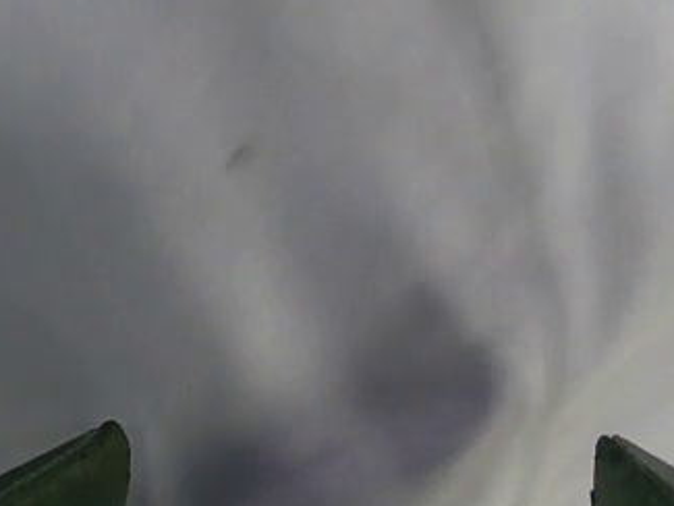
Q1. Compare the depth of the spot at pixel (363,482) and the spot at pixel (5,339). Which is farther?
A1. spot at pixel (363,482)

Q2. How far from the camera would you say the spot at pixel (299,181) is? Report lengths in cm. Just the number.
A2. 15.1

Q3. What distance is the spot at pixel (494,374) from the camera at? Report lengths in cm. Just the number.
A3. 18.2

